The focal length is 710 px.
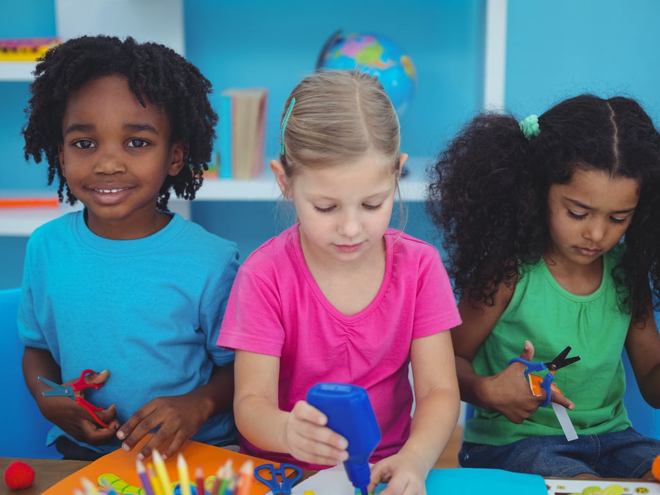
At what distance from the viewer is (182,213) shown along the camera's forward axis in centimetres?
201

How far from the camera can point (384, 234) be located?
1.04 m

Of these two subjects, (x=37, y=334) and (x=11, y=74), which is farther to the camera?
(x=11, y=74)

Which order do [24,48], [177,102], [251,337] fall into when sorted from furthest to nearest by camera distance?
[24,48] > [177,102] > [251,337]

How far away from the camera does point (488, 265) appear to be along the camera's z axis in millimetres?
1140

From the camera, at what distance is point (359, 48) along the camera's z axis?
1.84 meters

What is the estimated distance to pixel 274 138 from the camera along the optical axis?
7.12 feet

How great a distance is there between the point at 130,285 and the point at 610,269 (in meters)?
0.78

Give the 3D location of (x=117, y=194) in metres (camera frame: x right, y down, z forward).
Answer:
(-0.32, -0.08, 1.06)

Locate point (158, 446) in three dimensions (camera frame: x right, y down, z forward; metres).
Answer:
(-0.21, 0.24, 0.86)

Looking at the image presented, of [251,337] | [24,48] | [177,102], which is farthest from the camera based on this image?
[24,48]

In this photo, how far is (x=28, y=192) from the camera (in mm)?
2097

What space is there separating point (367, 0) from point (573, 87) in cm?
66

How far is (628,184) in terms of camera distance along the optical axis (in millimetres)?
1042

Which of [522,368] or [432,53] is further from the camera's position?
[432,53]

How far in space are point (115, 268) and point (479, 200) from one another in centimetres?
58

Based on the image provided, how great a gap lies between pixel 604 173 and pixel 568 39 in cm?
125

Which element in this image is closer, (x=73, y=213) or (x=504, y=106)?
(x=73, y=213)

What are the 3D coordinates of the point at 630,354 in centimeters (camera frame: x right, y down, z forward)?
(51, 18, 119)

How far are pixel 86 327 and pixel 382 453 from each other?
475 millimetres

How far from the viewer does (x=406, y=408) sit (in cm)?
106

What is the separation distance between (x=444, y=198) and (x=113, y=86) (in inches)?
21.6

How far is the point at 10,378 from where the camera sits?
1111mm
